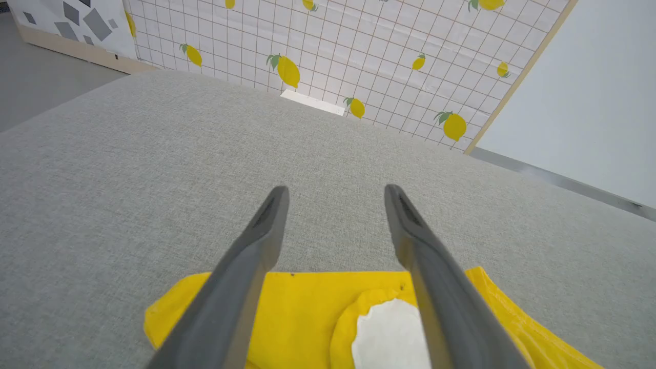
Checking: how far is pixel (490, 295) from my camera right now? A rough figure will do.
approximately 7 inches
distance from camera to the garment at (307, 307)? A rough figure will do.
approximately 6 inches
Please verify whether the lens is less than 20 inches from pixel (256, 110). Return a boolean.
true
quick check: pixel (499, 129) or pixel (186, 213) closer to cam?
pixel (186, 213)
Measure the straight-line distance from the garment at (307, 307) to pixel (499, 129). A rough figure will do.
approximately 46 inches
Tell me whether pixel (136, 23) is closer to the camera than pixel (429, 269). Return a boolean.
false
